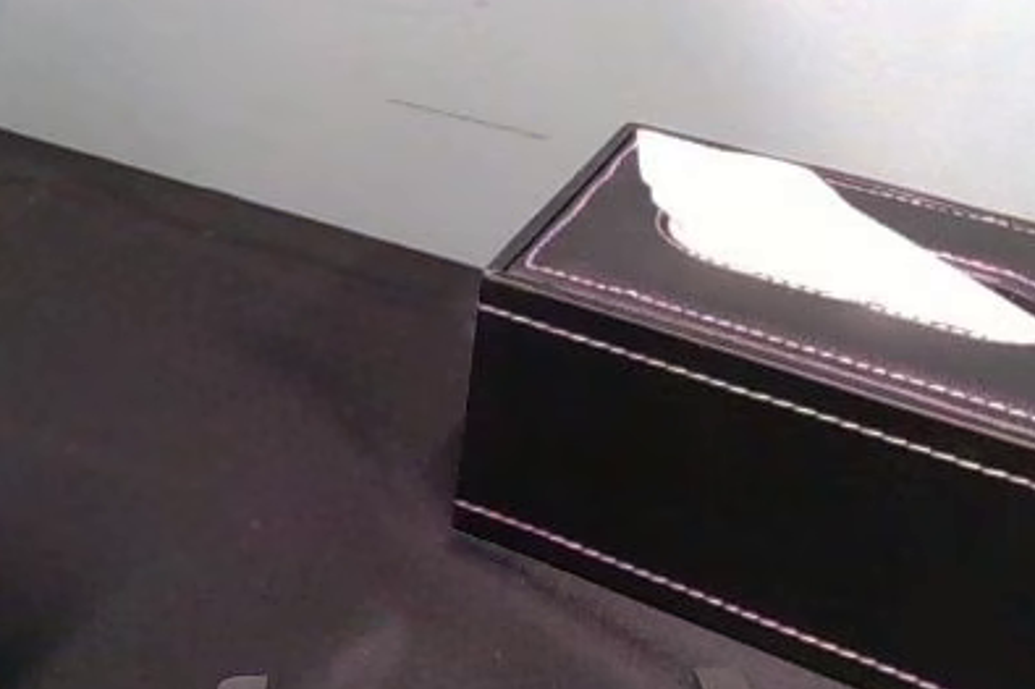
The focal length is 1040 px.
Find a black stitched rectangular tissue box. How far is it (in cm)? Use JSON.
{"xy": [973, 520], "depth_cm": 24.6}
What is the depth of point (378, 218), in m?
0.802
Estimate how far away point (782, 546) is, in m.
0.276
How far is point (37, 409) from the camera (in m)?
0.367
